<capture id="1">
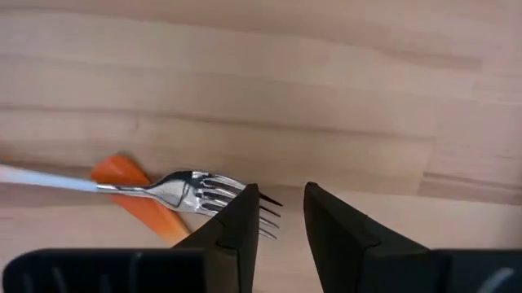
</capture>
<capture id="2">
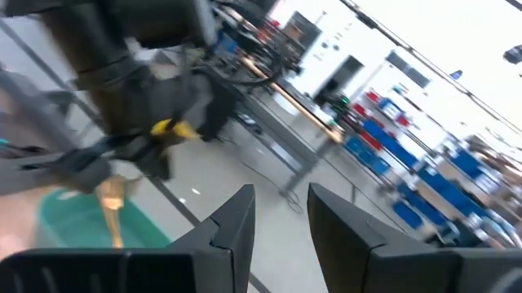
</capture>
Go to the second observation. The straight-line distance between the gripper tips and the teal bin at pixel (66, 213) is 0.41 m.
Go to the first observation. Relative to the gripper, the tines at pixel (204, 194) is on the left.
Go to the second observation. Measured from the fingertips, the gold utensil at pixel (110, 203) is 0.38 m away.
